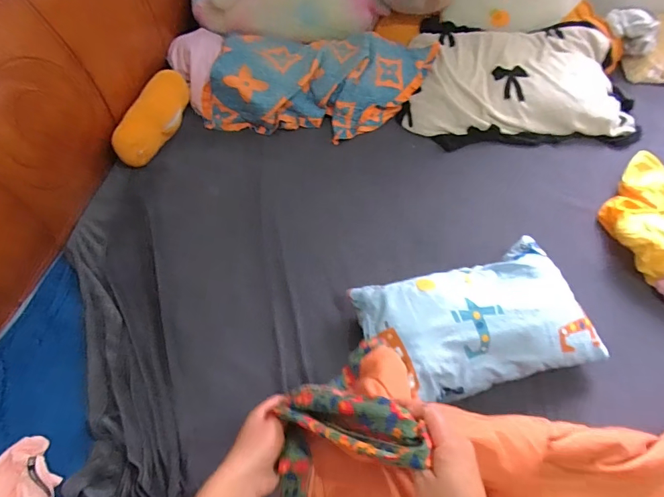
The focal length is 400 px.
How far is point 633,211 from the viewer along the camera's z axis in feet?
2.975

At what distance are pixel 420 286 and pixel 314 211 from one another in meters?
0.323

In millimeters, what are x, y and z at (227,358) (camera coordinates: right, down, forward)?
(-195, 205, 738)

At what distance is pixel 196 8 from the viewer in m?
1.247

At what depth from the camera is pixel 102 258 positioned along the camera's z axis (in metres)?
0.870

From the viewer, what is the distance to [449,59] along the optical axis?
1153mm

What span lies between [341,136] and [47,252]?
74.9cm

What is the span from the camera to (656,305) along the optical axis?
2.708ft

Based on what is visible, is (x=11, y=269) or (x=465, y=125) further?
(x=465, y=125)

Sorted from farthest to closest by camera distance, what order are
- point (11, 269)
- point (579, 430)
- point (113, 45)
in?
point (113, 45)
point (11, 269)
point (579, 430)

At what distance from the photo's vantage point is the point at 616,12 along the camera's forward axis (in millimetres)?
1208

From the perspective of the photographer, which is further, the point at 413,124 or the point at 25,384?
the point at 413,124

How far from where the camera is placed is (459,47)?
1.176m

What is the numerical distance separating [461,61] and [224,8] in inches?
28.66

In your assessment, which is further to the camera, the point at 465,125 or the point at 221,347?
the point at 465,125

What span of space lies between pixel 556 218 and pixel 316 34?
2.982 feet

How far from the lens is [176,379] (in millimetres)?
728

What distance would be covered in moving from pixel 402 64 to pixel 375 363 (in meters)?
0.938

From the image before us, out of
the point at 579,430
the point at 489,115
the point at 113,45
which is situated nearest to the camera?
the point at 579,430

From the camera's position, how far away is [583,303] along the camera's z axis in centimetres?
83.5

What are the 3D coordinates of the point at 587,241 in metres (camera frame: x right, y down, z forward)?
(0.581, -0.016, 0.898)

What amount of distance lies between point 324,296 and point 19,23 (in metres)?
0.783

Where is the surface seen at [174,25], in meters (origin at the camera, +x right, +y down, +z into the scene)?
(-0.478, -0.677, 1.201)
